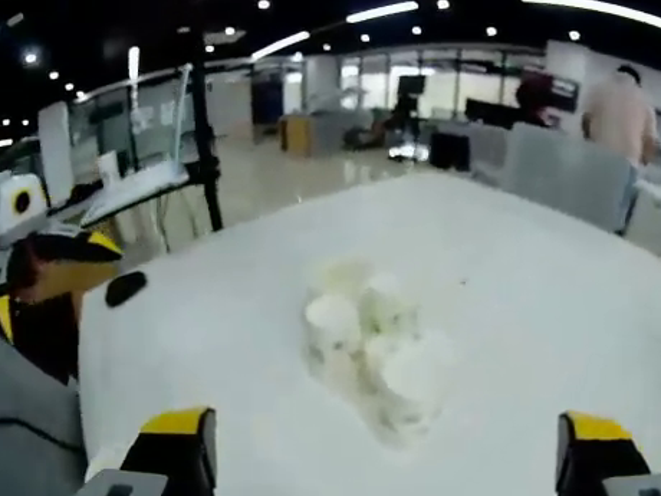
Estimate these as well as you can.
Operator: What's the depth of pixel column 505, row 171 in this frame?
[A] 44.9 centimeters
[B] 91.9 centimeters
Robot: B
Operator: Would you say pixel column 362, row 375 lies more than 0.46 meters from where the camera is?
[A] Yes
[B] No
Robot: B
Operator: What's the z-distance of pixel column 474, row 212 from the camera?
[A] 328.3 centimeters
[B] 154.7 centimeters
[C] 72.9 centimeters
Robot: C
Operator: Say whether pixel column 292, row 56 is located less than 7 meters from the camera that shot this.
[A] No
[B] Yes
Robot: B
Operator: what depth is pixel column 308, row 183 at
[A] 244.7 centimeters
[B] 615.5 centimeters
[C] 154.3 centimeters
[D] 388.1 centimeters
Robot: D
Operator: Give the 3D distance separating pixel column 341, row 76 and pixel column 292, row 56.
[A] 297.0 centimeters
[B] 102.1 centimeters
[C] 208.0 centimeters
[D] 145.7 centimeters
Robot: B
